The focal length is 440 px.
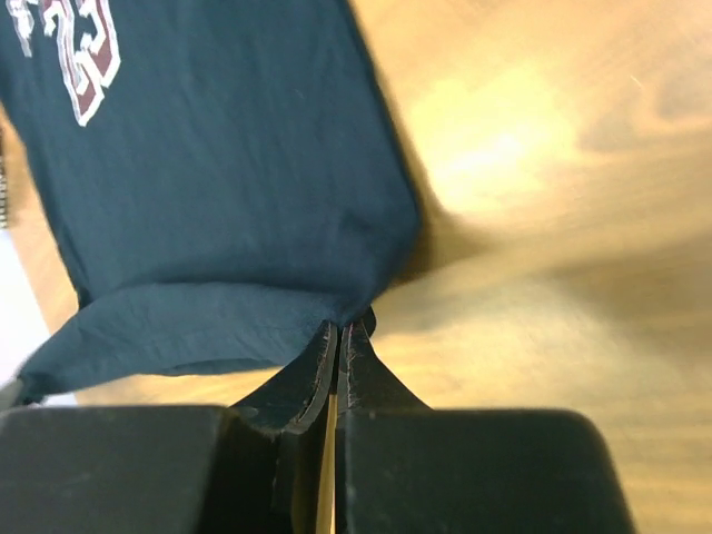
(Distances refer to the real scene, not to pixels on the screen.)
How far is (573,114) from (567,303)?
0.065 meters

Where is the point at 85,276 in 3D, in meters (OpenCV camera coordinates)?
(-0.302, 0.007, 0.482)

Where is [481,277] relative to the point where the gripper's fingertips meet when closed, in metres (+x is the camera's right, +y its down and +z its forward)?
(0.055, -0.016, 0.030)

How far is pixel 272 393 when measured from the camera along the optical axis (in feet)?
0.274

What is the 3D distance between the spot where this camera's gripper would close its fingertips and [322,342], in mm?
33

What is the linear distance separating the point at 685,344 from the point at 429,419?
0.472ft

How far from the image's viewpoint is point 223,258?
285mm

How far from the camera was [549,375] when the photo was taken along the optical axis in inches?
6.73

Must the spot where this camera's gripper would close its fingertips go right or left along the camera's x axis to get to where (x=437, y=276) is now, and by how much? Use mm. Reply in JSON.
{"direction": "right", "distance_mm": 40}

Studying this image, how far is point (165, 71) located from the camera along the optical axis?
27.8 cm

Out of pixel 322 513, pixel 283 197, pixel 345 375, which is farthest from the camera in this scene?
pixel 283 197

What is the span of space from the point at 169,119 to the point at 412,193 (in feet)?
0.628

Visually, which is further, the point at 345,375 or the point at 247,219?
the point at 247,219

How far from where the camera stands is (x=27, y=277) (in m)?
0.739

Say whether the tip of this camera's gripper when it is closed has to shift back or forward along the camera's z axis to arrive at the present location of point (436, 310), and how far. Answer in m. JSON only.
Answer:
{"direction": "forward", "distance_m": 0.049}

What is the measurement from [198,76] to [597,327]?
0.802ft

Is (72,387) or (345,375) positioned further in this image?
(72,387)

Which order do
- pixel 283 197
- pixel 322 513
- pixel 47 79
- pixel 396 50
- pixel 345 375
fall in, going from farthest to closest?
pixel 47 79 > pixel 283 197 > pixel 396 50 > pixel 345 375 > pixel 322 513

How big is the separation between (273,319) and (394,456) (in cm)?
21.4

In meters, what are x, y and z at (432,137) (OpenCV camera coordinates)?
(0.030, -0.053, 0.176)

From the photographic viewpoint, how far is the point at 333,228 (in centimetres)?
21.4

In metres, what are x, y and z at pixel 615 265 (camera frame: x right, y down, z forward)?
(0.085, -0.002, 0.145)

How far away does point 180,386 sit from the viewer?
1.374 feet

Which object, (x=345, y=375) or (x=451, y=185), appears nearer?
(x=345, y=375)

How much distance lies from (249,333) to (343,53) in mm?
160

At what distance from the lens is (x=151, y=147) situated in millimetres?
315

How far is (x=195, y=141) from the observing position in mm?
275
